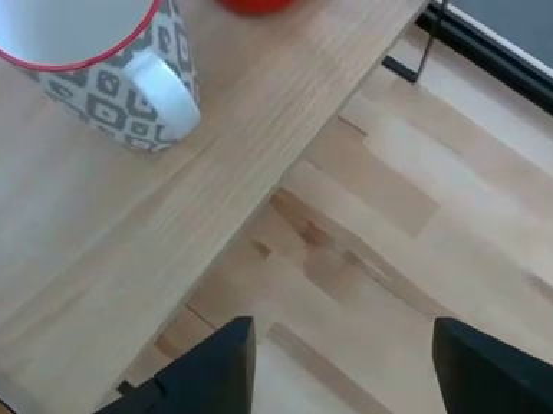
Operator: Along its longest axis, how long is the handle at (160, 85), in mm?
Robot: Best guess, 40 mm.
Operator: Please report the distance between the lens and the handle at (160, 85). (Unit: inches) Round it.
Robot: About 8 in.
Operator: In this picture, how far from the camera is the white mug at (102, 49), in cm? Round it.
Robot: Around 19 cm.
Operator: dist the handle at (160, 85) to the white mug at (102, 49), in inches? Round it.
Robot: Approximately 1 in.
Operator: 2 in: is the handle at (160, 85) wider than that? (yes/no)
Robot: No.
